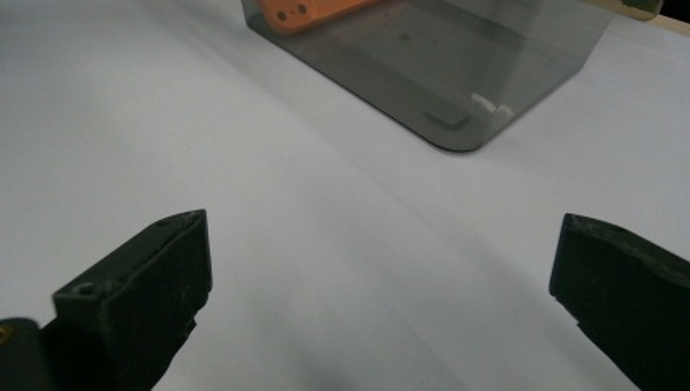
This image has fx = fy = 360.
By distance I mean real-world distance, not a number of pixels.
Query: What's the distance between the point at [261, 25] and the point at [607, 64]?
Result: Roughly 26.2 centimetres in a straight line.
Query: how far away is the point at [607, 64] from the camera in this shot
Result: Looks like 25.8 centimetres.
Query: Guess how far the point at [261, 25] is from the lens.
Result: Approximately 27.7 centimetres.
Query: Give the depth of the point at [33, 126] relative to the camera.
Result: 21.0 centimetres from the camera.
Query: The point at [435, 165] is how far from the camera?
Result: I'd say 18.9 centimetres.
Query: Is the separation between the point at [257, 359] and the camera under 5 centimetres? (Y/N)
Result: N
